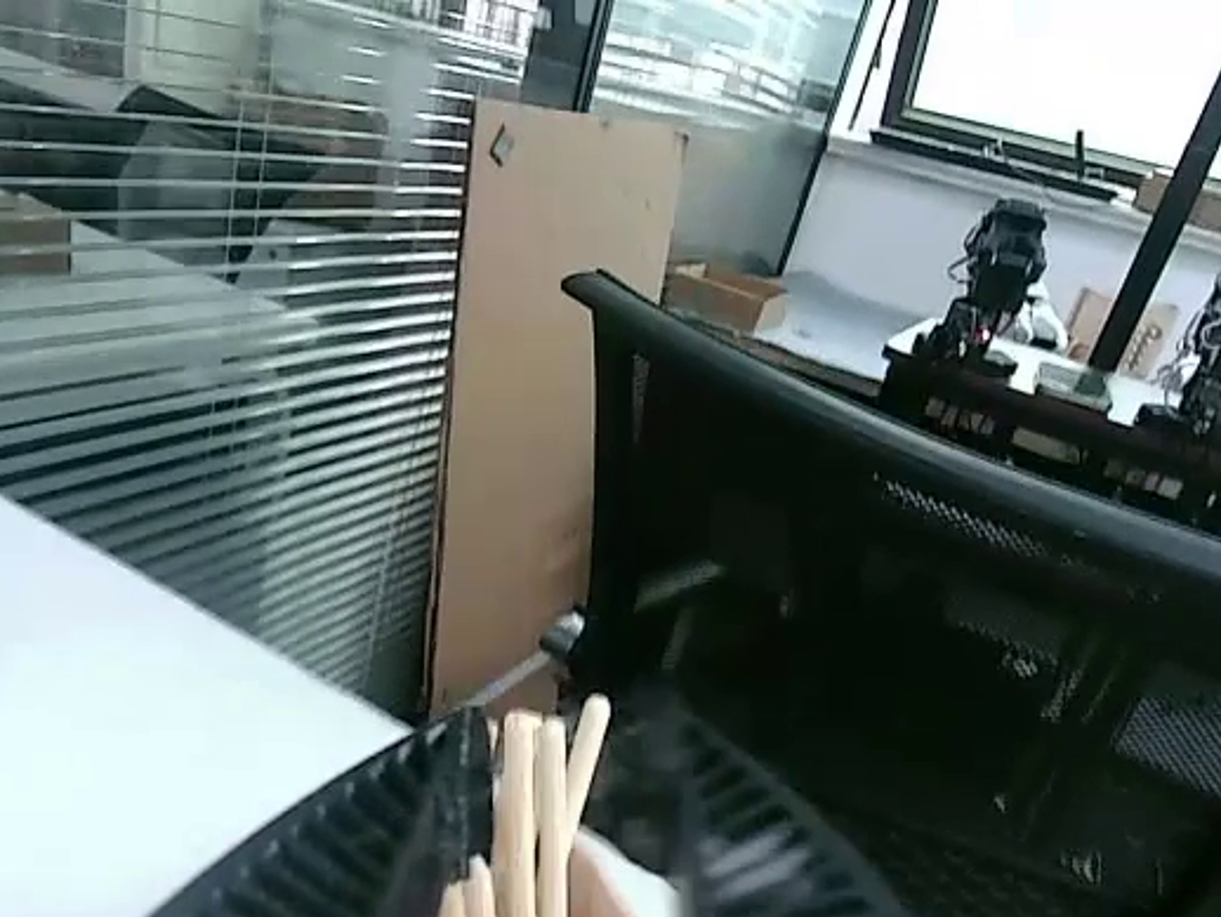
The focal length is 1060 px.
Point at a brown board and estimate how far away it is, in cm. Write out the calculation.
Pixel: (566, 189)
Edges: (507, 668), (581, 116)
Size in the image = √((581 - 507)² + (668 - 116)²) = 557 px
Actual size ≈ 66.3 cm
Distance from the camera = focal length × actual size / size in the image = 1060 × 66.3 / 557 = 126.2 cm
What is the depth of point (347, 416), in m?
1.149
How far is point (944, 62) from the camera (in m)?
1.923
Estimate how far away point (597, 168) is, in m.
1.222
